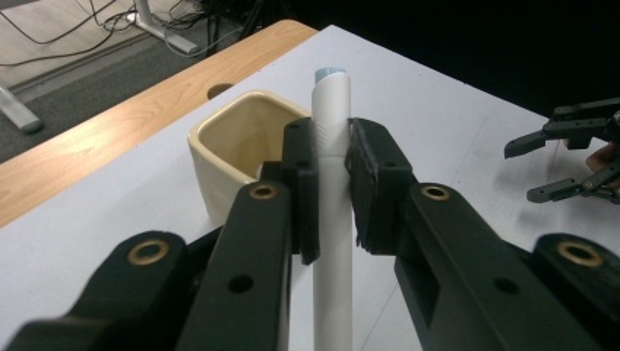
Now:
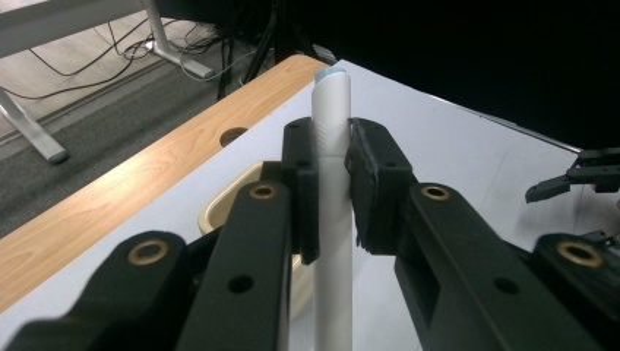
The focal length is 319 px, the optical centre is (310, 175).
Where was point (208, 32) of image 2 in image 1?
[194, 8]
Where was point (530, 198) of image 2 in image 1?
[508, 153]
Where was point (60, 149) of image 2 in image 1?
[34, 119]
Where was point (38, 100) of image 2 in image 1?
[9, 67]
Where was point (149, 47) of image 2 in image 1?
[131, 19]
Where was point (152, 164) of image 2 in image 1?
[137, 113]
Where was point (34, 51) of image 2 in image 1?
[6, 16]
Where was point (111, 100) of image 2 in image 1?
[90, 71]
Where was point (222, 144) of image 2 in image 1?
[209, 97]
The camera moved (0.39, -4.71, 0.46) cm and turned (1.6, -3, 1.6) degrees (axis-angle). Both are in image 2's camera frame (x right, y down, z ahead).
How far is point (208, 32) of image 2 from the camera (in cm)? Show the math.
In image 1: (194, 8)
Lens distortion: small
Without the rotation = (194, 8) rotated by (-1.6, 3, -1.6) degrees = (210, 25)
Shift in y = 25 - 32 = -7 px, too small to triangulate
Depth ≈ 193.0 cm
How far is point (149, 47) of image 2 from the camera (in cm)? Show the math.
In image 1: (131, 19)
Lens distortion: small
Without the rotation = (131, 19) rotated by (-1.6, 3, -1.6) degrees = (150, 39)
Shift in y = 39 - 47 = -8 px, too small to triangulate
Depth ≈ 174.3 cm
